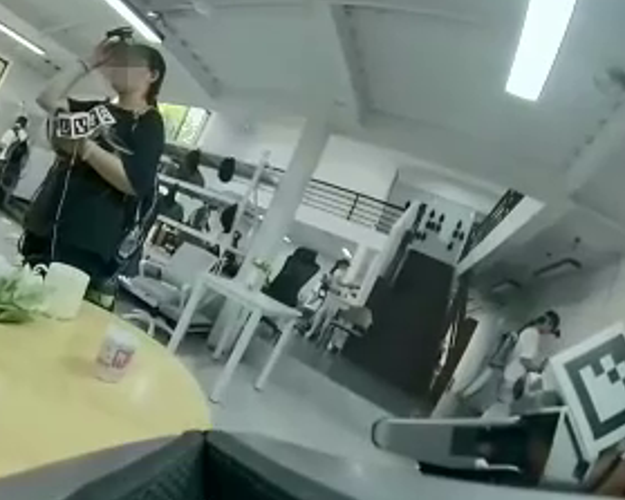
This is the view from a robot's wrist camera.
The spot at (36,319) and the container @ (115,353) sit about 0.6 ft from each other.
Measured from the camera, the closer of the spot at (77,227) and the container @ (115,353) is the container @ (115,353).
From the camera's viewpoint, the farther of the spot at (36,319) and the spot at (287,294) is the spot at (287,294).
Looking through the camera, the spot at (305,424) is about 8.3 ft away.
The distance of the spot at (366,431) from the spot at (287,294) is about 5.5 ft.
